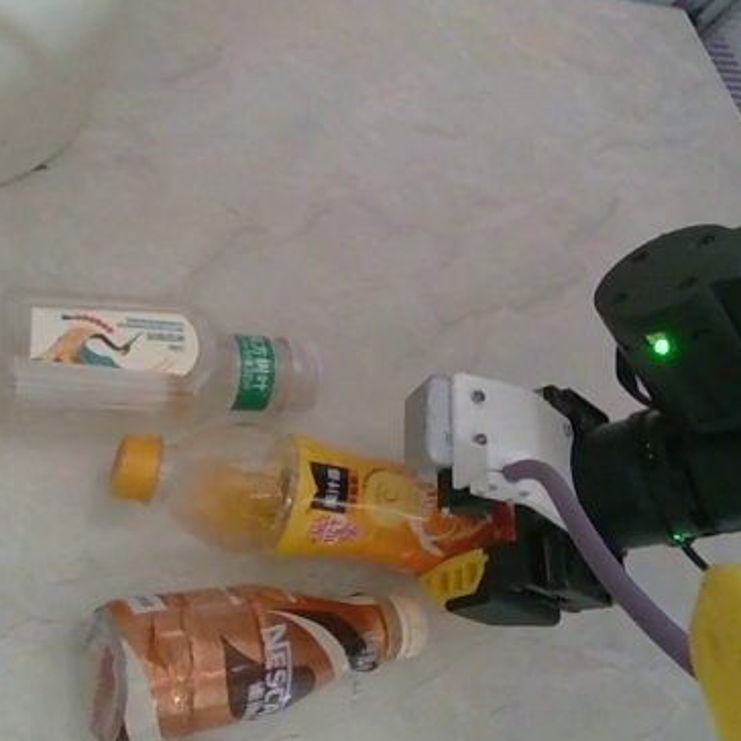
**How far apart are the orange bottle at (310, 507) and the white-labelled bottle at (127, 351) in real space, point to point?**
About 11.1 centimeters

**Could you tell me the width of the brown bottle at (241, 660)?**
About 5.2 centimeters

